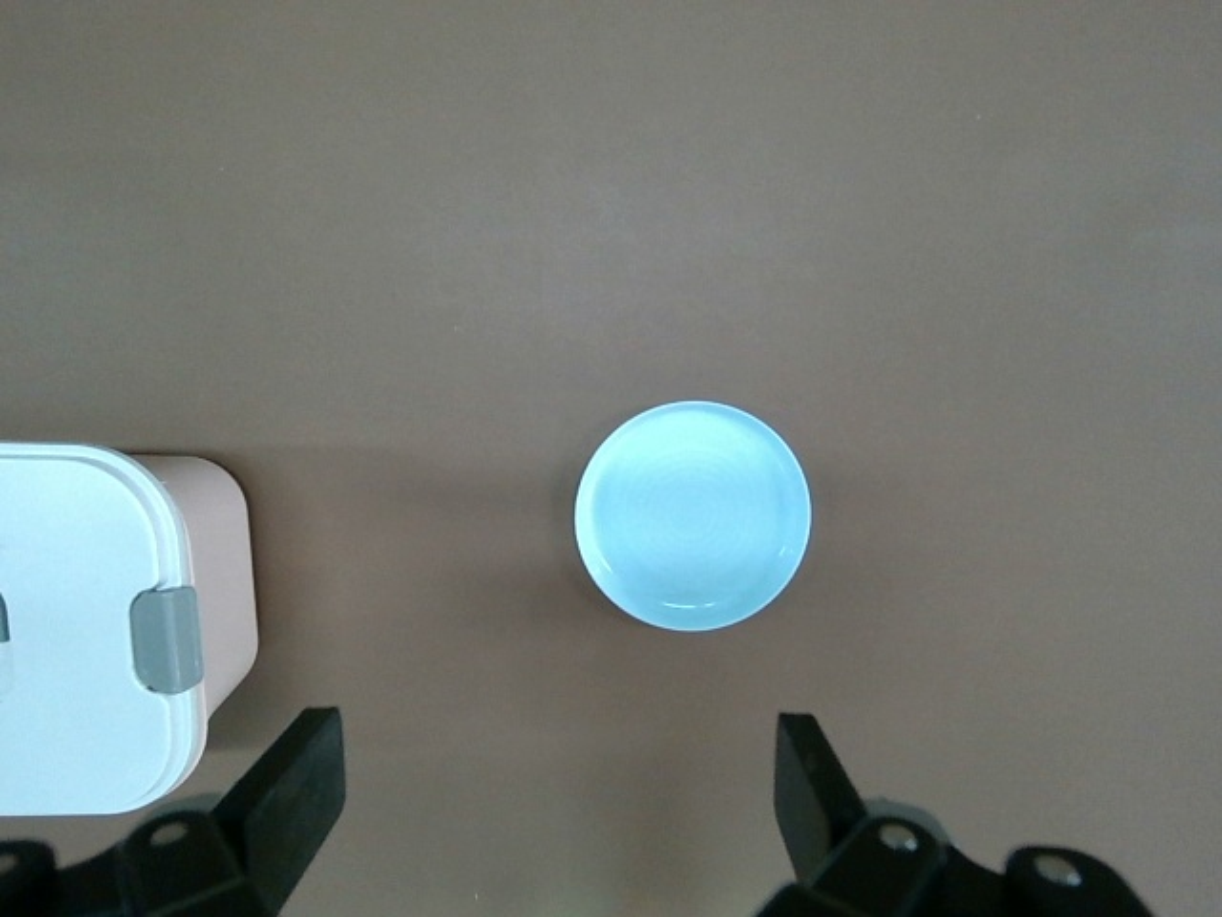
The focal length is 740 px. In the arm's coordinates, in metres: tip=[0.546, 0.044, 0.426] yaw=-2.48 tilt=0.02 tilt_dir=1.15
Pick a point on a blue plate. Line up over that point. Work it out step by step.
Blue plate: pixel (694, 497)
Spot straight below the gripper: (606, 470)
Gap right in the image ≈ 0.069 m
Gap up in the image ≈ -0.023 m
Image right, in the arm's axes = (cos(yaw), sin(yaw)) = (cos(-2.48), sin(-2.48)) = (-0.789, -0.614)
Image up, in the arm's axes = (-sin(yaw), cos(yaw)) = (0.614, -0.789)
Move = gap right × image right + gap up × image up = 0.069 × (-0.789, -0.614) + (-0.023) × (0.614, -0.789) = (-0.069, -0.024) m
Goal = tip + move = (0.546, 0.044) + (-0.069, -0.024) = (0.477, 0.020) m
Length of the move = √((-0.069)² + (-0.024)²) = 0.073 m
Lined up to begin with (within 0.02 m)? 0.073 ≥ 0.02, so no
